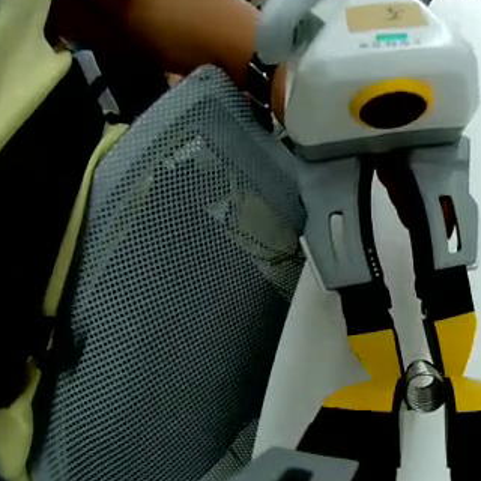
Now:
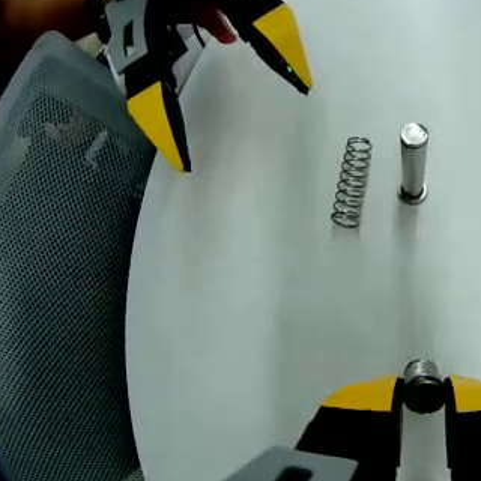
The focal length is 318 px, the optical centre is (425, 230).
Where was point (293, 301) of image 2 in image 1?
hidden
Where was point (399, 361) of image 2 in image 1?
out of view
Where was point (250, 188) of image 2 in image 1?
hidden
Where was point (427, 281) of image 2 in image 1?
out of view
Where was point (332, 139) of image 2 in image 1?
out of view
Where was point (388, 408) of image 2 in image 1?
on the gripper
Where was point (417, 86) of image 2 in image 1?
out of view
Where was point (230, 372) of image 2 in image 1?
hidden
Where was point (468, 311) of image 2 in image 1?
out of view
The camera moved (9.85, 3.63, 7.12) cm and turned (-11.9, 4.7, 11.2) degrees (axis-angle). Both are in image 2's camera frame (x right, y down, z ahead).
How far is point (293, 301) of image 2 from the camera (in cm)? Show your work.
In image 1: hidden, so can't triangulate
Depth ≈ 15.9 cm
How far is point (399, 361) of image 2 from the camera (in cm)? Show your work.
In image 1: out of view, so can't triangulate
Depth ≈ 15.3 cm
